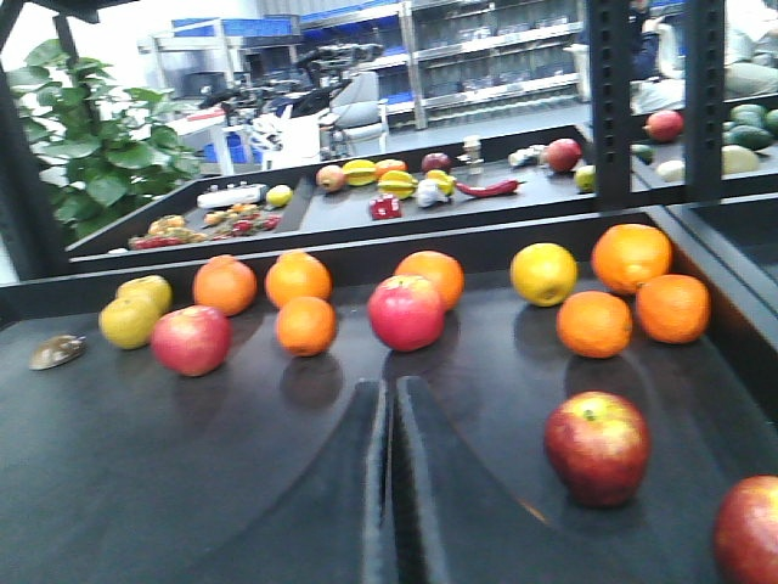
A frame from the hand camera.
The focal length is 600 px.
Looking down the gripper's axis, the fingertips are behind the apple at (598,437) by twenty-six centimetres.
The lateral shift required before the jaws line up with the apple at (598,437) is fifteen centimetres to the right.
